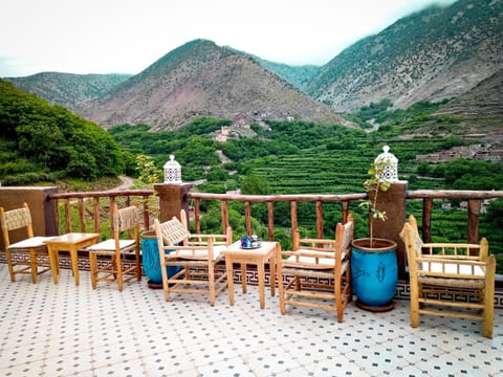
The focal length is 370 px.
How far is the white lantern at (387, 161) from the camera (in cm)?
304.7
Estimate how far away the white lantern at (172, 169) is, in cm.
393.8
